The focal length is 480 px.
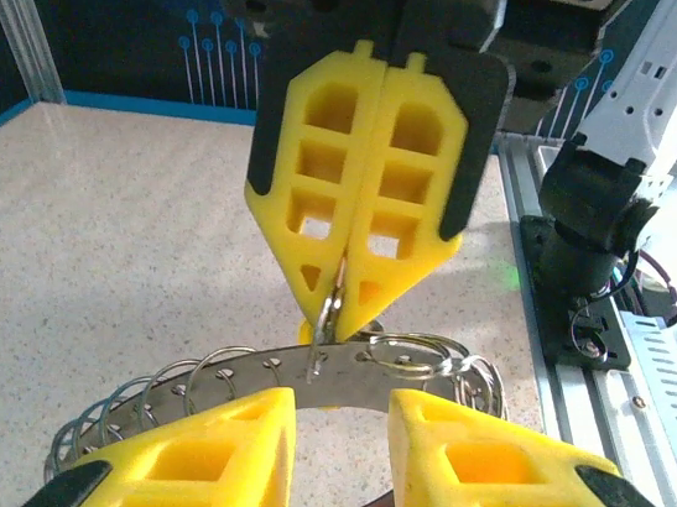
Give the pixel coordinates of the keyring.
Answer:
[250, 374]

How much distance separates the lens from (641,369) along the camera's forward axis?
404mm

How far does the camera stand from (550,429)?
35.9cm

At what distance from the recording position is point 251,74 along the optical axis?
71.7 centimetres

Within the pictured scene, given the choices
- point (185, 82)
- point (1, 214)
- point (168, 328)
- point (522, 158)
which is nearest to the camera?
point (168, 328)

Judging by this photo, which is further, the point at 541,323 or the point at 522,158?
the point at 522,158

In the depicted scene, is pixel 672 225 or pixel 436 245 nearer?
pixel 436 245

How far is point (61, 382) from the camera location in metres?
0.372

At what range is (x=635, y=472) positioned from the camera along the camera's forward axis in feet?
1.106

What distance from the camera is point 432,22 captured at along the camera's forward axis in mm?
95

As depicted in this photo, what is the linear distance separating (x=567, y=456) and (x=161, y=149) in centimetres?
65.6

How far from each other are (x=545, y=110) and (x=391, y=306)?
0.316m

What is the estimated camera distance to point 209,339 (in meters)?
0.410

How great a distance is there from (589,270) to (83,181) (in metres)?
0.562

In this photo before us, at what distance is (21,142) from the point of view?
2.099 ft

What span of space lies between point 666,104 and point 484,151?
318 millimetres

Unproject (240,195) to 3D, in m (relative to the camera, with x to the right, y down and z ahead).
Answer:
(-0.115, -0.068, 0.566)

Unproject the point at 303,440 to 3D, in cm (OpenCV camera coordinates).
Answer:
(-2.5, 13.3, 34.6)
